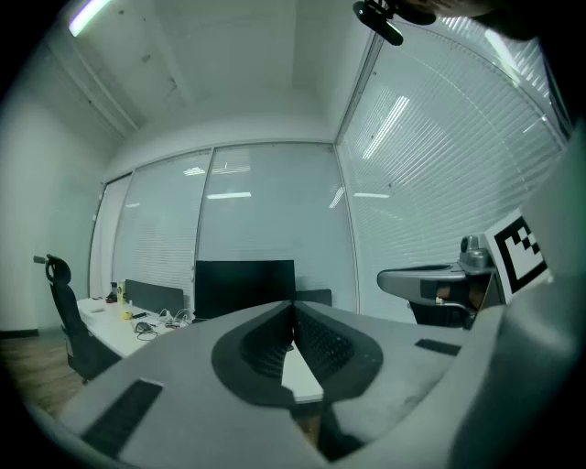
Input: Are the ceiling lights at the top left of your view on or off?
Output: The light at the top left is on.
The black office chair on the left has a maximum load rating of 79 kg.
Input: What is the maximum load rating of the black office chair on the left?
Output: The black office chair's maximum load rating is 79 kg.
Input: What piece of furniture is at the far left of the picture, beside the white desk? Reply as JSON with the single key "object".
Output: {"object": "office chair"}
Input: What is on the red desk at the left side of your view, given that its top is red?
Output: The desk top is white, not red; cables are on it.
Input: What distance separates point (264, 298) from the camera (cm)?
Output: Approx. 76.4 cm
